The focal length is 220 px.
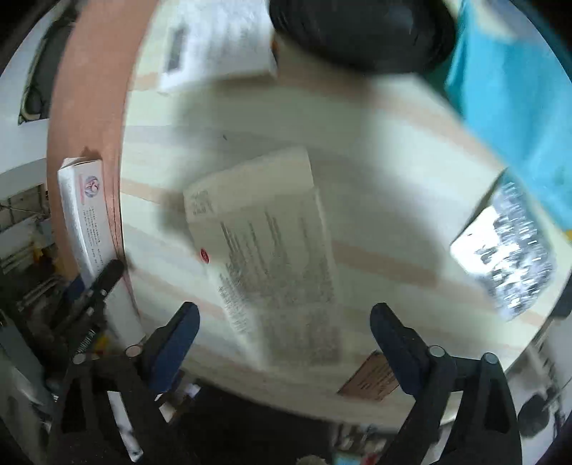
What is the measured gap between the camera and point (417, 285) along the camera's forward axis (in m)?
0.12

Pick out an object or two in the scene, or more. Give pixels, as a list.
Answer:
- shiny pill sheet (507, 257)
- cream box (264, 250)

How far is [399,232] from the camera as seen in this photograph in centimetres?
10.8

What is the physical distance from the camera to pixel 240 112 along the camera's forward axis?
0.10m

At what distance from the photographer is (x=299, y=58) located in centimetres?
8.0

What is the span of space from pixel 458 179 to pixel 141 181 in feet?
0.66

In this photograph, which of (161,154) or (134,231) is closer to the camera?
(161,154)

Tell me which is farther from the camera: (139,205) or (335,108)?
(139,205)

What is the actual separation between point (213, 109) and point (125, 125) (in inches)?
3.23

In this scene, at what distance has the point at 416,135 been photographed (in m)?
0.08

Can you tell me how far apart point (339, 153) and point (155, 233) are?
0.14 meters

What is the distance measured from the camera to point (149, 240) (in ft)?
0.52

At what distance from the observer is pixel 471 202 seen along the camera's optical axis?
87 millimetres

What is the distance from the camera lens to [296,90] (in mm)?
89

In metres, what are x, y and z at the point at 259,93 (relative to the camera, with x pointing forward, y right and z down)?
(0.093, -0.013, -0.076)

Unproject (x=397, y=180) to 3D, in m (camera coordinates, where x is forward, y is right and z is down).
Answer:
(0.095, 0.056, -0.031)

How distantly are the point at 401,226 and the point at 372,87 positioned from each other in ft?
0.24

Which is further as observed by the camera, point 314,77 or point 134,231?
point 134,231
